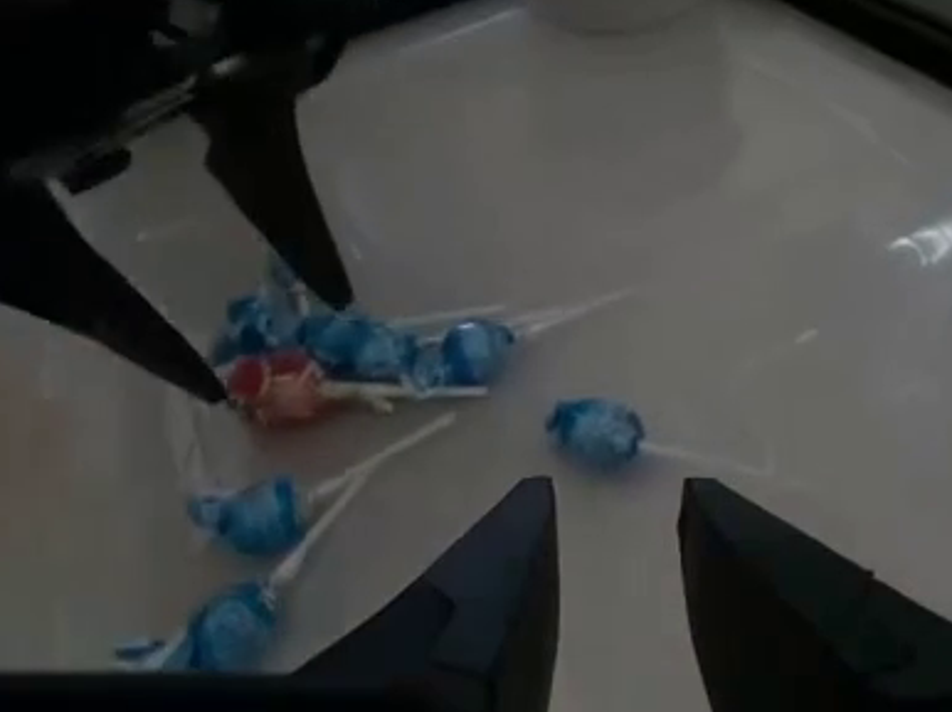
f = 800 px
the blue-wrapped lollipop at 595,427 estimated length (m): 0.029
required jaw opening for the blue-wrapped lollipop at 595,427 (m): 0.019
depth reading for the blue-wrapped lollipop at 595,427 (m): 0.243
